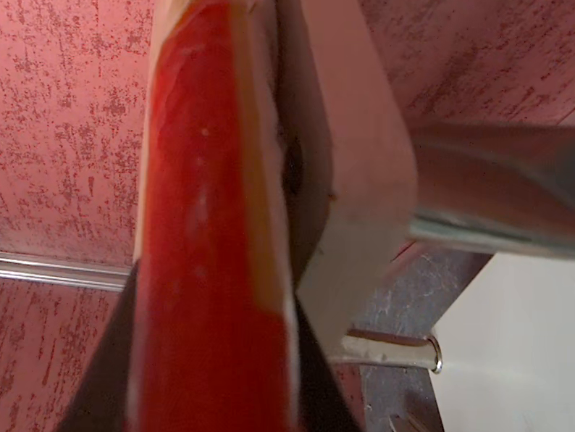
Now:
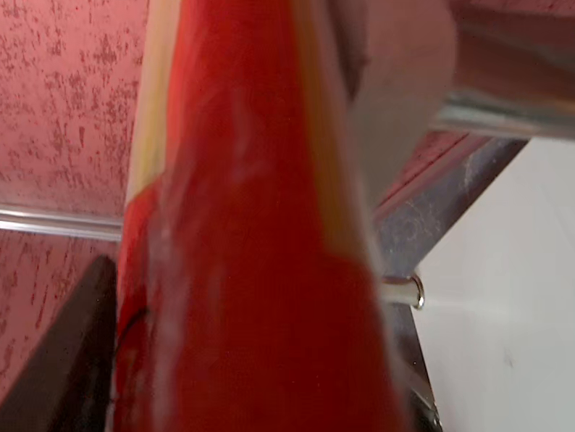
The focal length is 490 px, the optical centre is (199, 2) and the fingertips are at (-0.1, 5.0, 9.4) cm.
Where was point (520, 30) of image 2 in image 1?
[488, 142]
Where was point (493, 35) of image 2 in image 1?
[461, 149]
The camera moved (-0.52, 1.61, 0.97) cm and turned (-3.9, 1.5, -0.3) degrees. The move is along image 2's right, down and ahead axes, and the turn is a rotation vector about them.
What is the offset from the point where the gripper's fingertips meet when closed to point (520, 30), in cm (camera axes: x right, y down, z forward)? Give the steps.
Same point in image 1: (488, 142)
Lens distortion: small, but non-square pixels can throw off triangulation
Estimated depth ≈ 10.0 cm
Right of the camera = (x − centre x) × depth / focal length = (520 − 199) × 10.0 / 490 = 6.6 cm
Down from the camera = (y − centre y) × depth / focal length = (30 − 2) × 10.0 / 490 = 0.6 cm
From the fingertips = (right, down, depth) − fingertips = (6.6, 0.6, 10.0) − (-0.1, 5.0, 9.4) = (6.7, -4.4, 0.6) cm
Between the fingers? no
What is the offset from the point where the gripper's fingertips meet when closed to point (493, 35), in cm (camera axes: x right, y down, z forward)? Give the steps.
Same point in image 1: (461, 149)
Lens distortion: small, but non-square pixels can throw off triangulation
Estimated depth ≈ 9.8 cm
Right of the camera = (x − centre x) × depth / focal length = (493 − 199) × 9.8 / 490 = 5.9 cm
Down from the camera = (y − centre y) × depth / focal length = (35 − 2) × 9.8 / 490 = 0.7 cm
From the fingertips = (right, down, depth) − fingertips = (5.9, 0.7, 9.8) − (-0.1, 5.0, 9.4) = (6.0, -4.3, 0.4) cm
Between the fingers? no
